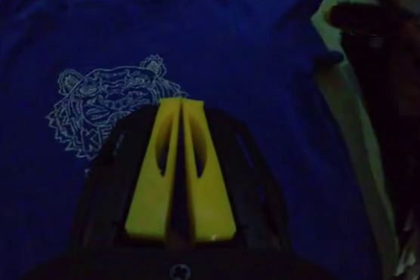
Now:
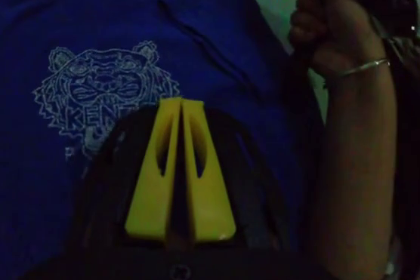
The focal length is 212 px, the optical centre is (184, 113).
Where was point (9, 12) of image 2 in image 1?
[15, 38]
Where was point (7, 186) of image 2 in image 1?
[29, 209]
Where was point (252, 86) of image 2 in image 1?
[263, 90]
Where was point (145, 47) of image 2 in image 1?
[152, 61]
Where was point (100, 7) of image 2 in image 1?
[104, 24]
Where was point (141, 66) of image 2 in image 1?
[150, 81]
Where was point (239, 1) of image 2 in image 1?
[242, 3]
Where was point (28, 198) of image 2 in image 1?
[50, 220]
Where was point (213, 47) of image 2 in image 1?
[220, 54]
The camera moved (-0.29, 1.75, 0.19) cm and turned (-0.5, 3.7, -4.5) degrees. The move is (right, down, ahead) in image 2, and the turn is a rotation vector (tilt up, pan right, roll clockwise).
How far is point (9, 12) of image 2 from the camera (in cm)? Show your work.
In image 1: (15, 38)
Lens distortion: too large to triangulate
Depth ≈ 30.3 cm
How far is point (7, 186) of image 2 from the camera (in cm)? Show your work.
In image 1: (29, 209)
Lens distortion: too large to triangulate
Depth ≈ 22.5 cm
